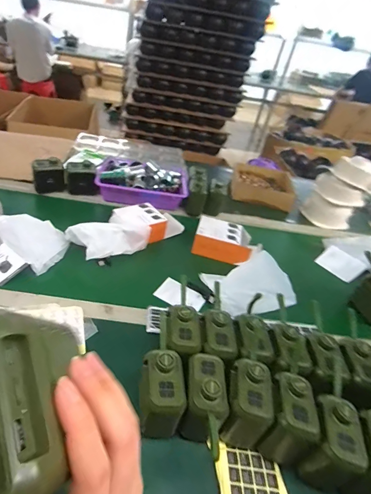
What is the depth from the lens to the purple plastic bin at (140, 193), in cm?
97.1
